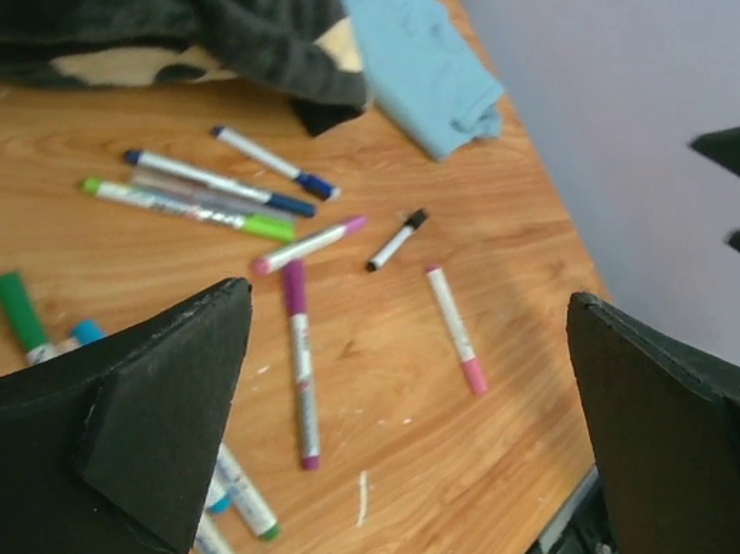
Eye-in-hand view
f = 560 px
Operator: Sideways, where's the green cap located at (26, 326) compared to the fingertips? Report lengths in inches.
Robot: 7.2 inches left.
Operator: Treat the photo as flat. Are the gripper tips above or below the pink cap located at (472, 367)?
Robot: Above.
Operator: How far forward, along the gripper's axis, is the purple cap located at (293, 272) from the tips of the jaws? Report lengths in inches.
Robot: Around 5.8 inches.
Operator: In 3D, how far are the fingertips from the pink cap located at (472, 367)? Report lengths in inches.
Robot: Around 14.2 inches.
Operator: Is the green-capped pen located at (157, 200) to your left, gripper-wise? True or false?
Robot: True.
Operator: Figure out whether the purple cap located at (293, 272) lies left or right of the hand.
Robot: Left.
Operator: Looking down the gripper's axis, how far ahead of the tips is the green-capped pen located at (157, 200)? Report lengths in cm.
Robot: Around 15.0 centimeters.
